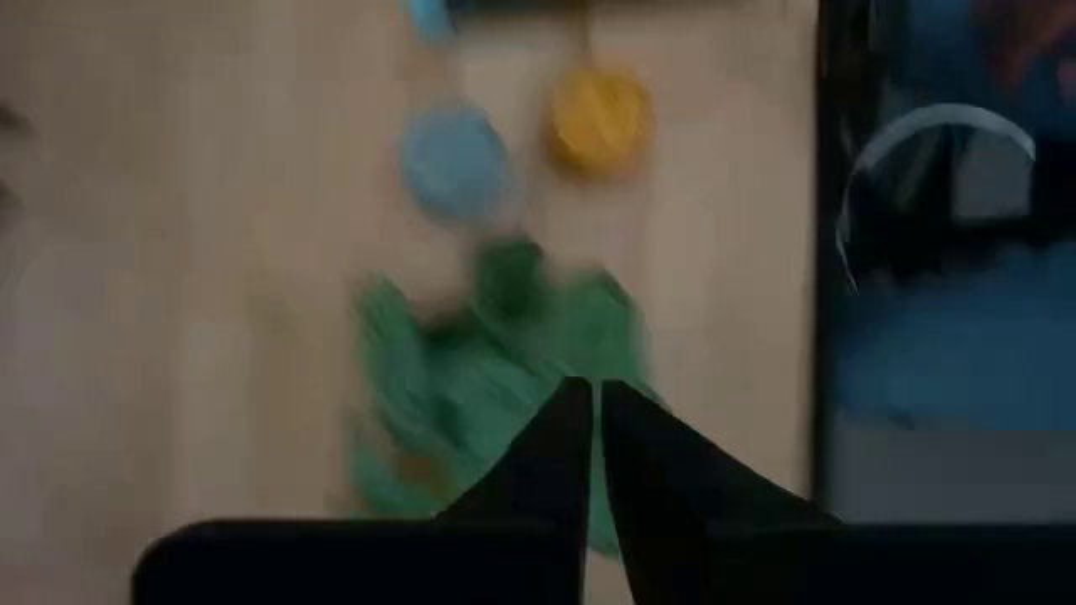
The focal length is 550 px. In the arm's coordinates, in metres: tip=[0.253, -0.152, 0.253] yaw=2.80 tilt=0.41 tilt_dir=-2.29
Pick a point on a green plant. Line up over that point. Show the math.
Green plant: at (490, 370)
Going straight down, the gripper lands at: (500, 348)
Gap right in the picture ≈ -0.007 m
Gap up in the picture ≈ -0.014 m
Picture right, in the arm's axes = (cos(yaw), sin(yaw)) = (cos(2.80), sin(2.80)) = (-0.942, 0.335)
Picture up, in the arm's axes = (-sin(yaw), cos(yaw)) = (-0.335, -0.942)
Move = gap right · picture right + gap up · picture up = -0.007 · (-0.942, 0.335) + (-0.014) · (-0.335, -0.942) = (0.011, 0.011) m
New position = tip + move = (0.253, -0.152) + (0.011, 0.011) = (0.264, -0.141) m
Distance to move = √(0.011² + 0.011²) = 0.016 m
Lined up to begin with (within 0.02 m)? 0.016 < 0.02, so yes
